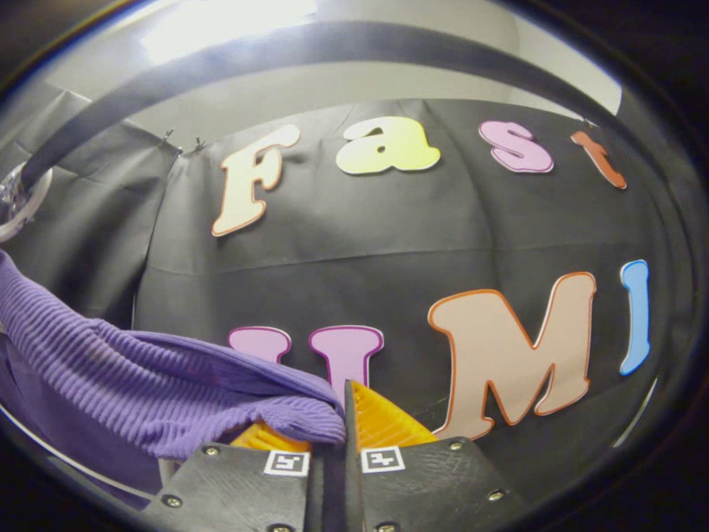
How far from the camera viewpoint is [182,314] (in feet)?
1.552

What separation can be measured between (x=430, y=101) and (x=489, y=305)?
2.458ft

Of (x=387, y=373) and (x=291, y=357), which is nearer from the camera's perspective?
(x=387, y=373)

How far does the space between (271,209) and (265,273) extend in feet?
0.582

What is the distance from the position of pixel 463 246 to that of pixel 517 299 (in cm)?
14.4

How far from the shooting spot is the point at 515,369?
30.9cm

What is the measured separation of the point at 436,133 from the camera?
21.66 inches

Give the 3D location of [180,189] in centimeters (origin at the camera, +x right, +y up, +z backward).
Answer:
(-57.9, 30.6, -65.2)

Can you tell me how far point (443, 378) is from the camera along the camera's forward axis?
341 millimetres

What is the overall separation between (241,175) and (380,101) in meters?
0.544

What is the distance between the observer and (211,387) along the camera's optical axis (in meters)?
0.123

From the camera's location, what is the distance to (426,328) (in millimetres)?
374

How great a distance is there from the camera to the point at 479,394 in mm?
313

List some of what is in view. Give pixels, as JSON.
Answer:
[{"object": "garment", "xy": [141, 380]}, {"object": "rail", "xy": [266, 58]}]

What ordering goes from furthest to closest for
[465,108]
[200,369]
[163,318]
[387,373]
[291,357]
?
[465,108] > [163,318] > [291,357] > [387,373] > [200,369]

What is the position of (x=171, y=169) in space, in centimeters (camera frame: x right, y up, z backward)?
(-70.1, 44.7, -70.3)

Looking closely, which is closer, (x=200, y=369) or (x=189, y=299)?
(x=200, y=369)

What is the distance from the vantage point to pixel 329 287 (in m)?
0.437
